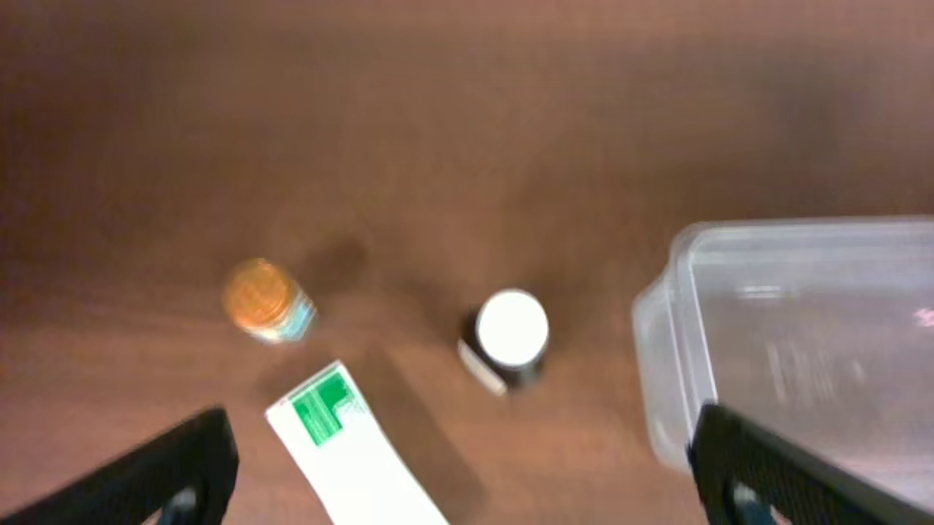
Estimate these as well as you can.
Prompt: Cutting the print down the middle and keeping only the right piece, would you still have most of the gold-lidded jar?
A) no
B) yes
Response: A)

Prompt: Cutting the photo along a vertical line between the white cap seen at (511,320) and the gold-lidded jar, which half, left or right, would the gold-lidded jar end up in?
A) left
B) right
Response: A)

